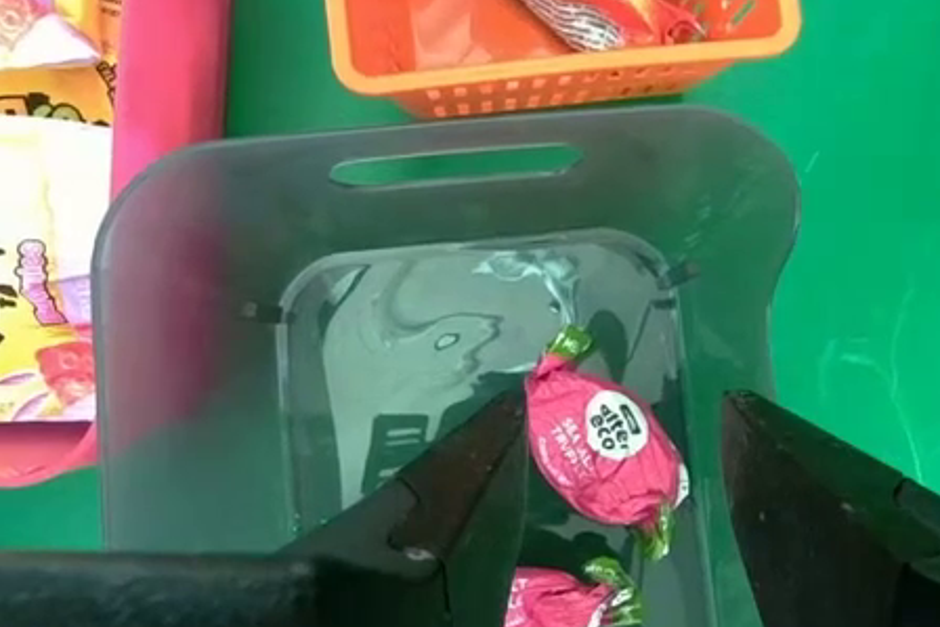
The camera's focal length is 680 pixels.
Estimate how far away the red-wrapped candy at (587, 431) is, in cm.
18.6
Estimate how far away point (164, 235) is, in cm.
14.1
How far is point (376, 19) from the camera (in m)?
0.184
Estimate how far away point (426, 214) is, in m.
0.186
